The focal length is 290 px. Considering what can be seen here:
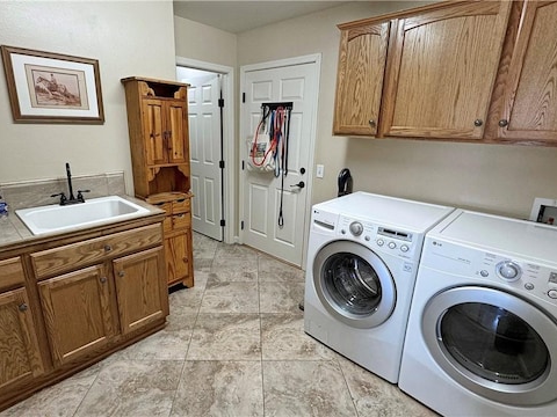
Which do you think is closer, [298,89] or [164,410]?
[164,410]

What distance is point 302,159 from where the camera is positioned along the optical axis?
2821 mm

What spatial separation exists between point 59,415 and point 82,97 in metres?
1.89

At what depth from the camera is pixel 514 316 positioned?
53.0 inches

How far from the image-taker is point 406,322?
5.32ft

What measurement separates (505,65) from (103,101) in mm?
2426

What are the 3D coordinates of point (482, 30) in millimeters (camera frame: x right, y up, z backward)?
(1022, 901, -1557)

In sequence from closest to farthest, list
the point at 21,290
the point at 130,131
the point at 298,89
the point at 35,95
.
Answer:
the point at 21,290 < the point at 35,95 < the point at 130,131 < the point at 298,89

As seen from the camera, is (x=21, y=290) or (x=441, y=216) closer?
(x=21, y=290)

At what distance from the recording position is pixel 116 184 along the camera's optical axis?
216cm

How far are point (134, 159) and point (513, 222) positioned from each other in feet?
8.31

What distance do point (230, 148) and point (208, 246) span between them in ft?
3.97

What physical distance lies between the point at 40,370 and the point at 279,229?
223 cm

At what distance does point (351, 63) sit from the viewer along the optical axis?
200 centimetres

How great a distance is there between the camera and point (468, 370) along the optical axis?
57.5 inches

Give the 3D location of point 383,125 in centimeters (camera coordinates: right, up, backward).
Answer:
(67, 54, -194)

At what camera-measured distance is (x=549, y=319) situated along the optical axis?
1220mm

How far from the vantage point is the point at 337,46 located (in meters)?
2.42

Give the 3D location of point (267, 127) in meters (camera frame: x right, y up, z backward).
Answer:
(-0.12, 0.81, -2.94)

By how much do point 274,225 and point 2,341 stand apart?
2333 mm

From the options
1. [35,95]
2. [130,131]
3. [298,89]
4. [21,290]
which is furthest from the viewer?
[298,89]

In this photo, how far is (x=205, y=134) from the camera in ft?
11.1
